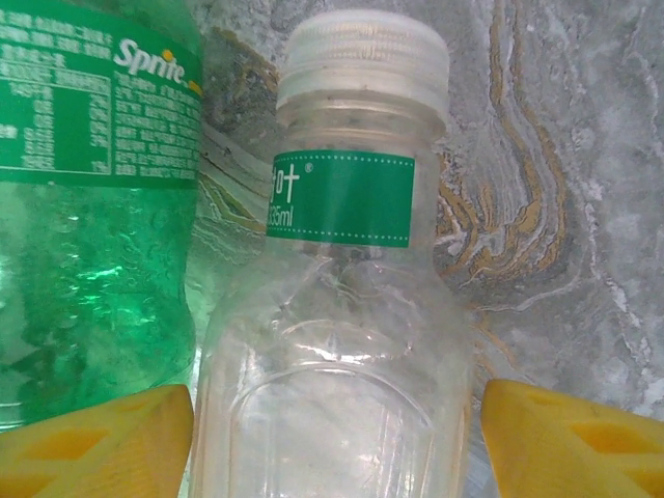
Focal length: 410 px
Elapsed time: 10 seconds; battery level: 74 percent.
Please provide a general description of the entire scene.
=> Two plastic bottles are seen against a grey, marble-patterned surface with golden-brown veins. One is a green Sprite bottle, and the other is a clear bottle with a white cap and a green band around its neck. Two yellow gripper fingers are visible at the lower edge of the view.
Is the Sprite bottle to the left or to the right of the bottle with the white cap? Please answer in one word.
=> Left
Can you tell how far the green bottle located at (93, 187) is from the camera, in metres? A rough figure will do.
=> 0.08 meters.
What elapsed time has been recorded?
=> 10 seconds
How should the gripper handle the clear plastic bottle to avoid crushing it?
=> Grip it gently and evenly.
